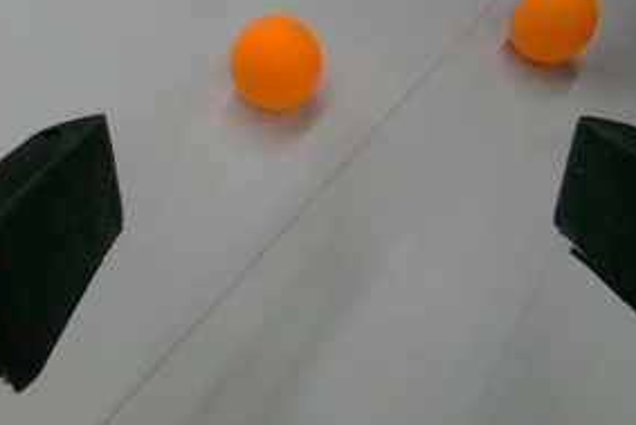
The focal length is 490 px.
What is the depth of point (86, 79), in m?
0.224
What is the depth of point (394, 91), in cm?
23.9
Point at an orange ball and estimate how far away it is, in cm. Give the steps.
Location: (277, 50)
Edge pixels: (275, 16), (275, 109)
Apparent size = 109 − 16 = 93 px
True size ≈ 3.8 cm
Distance = focal length × true size ÷ apparent size = 490 × 3.8 ÷ 93 = 20.0 cm
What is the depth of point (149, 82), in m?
0.226
